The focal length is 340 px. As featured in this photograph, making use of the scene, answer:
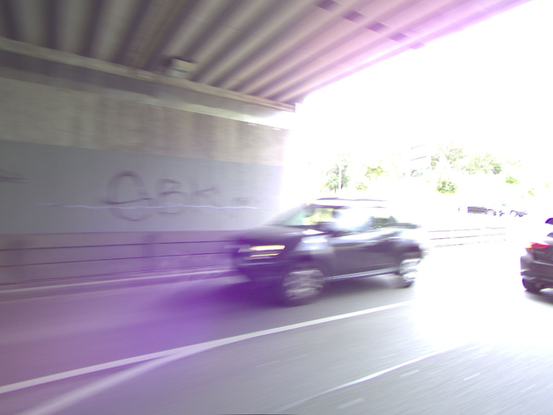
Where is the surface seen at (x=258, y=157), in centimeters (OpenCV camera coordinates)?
(-57, -153, 1076)

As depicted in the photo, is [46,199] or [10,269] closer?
[10,269]

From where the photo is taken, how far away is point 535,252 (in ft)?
19.9

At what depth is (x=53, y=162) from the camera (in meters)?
7.61

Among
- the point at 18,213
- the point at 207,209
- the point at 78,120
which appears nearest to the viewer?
the point at 18,213

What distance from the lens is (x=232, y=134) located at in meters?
10.2

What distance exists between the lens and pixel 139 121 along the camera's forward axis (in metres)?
8.66

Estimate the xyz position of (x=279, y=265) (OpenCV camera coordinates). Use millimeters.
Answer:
(49, 904, 5486)

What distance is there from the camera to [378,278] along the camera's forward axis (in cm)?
716

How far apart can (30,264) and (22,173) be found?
288cm

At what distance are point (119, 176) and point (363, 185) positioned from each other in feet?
194

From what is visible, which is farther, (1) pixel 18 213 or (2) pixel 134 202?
(2) pixel 134 202

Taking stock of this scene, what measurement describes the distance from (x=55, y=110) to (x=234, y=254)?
5230 mm

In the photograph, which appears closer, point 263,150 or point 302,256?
point 302,256

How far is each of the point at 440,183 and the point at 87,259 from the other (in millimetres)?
57324

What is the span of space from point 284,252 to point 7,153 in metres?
6.45

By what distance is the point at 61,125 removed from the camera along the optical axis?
7.69 metres

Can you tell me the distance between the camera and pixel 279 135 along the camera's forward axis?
37.0 ft

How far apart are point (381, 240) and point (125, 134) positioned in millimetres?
6593

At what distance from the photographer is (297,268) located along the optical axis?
5.29m

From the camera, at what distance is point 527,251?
243 inches

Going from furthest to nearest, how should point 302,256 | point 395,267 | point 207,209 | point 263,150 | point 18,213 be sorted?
point 263,150, point 207,209, point 18,213, point 395,267, point 302,256

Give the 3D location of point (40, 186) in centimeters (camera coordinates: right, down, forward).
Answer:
(-536, -45, 751)
